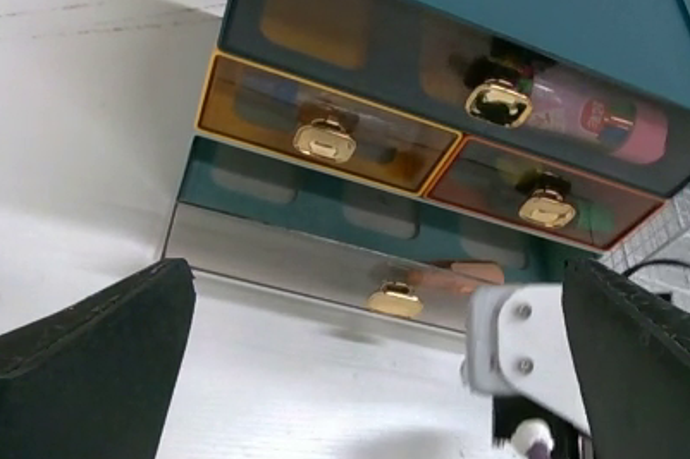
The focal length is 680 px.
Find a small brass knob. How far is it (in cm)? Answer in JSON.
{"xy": [322, 138], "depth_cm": 42.6}
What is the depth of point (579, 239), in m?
0.521
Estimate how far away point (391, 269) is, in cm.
53.9
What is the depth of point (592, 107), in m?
0.416
